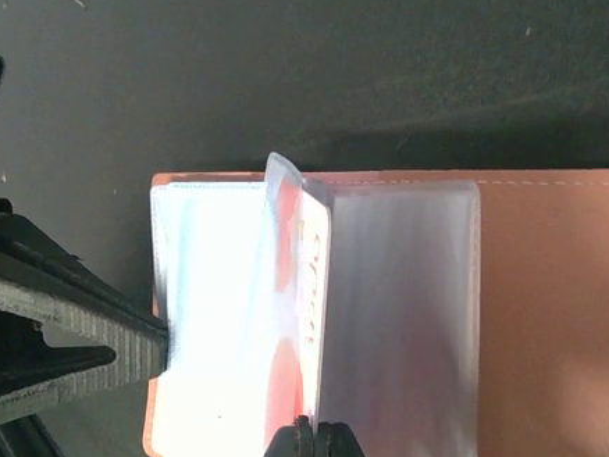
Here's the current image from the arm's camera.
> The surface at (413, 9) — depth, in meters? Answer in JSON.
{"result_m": 0.131}
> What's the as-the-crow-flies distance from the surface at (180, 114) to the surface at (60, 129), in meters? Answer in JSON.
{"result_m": 0.115}
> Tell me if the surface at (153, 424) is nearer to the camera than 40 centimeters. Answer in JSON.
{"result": true}
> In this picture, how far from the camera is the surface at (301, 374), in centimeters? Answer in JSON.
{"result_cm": 10.8}
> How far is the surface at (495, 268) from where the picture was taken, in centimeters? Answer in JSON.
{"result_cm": 10.8}
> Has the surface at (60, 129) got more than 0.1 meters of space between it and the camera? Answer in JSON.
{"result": true}
